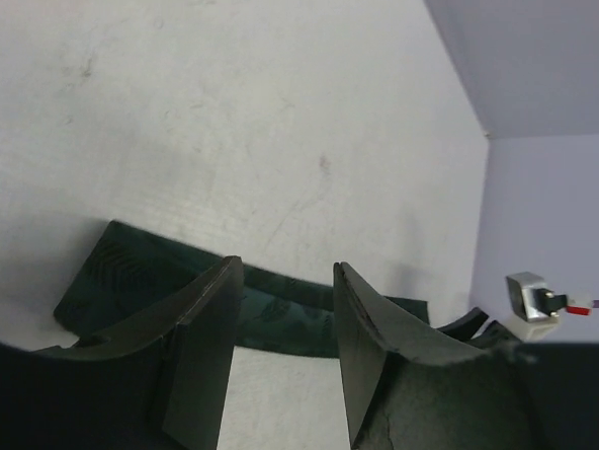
Question: Is point (150, 155) at less than 32 cm from the camera? True or false?
Answer: True.

Question: How far does point (221, 15) lie from the point of view of this shot? No need to be exact.
Answer: About 22 cm.

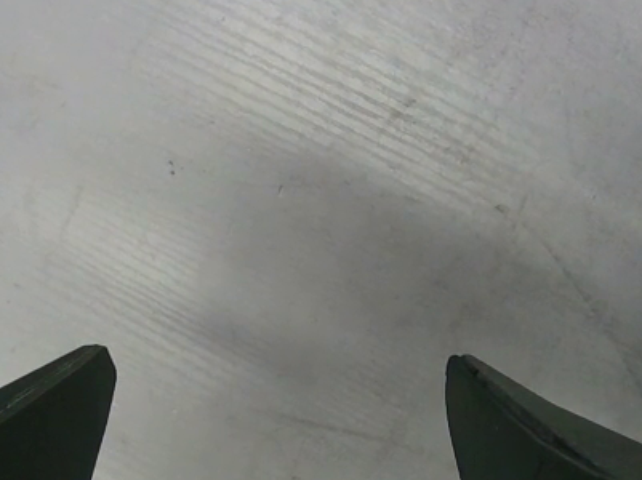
Question: Is point (184, 276) at less than 40 cm from the camera? True or false?
Answer: True.

Question: How far does point (373, 367) lie from the point of view of this shot? No need to be exact.
Answer: About 23 cm.

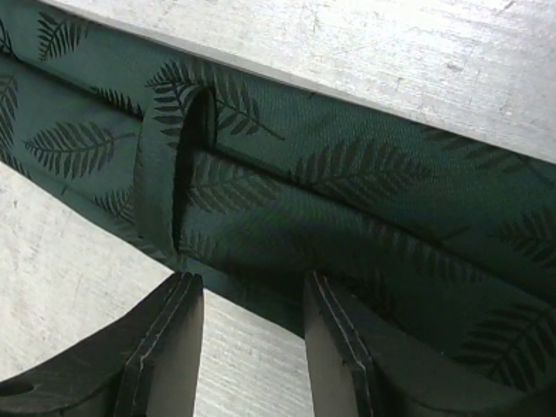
Question: Is point (495, 173) at less than 7.3 cm from the camera? True or false?
Answer: False.

Question: How far does point (190, 246) lie from the point of view of this shot? No need to be exact.
Answer: About 16 cm.

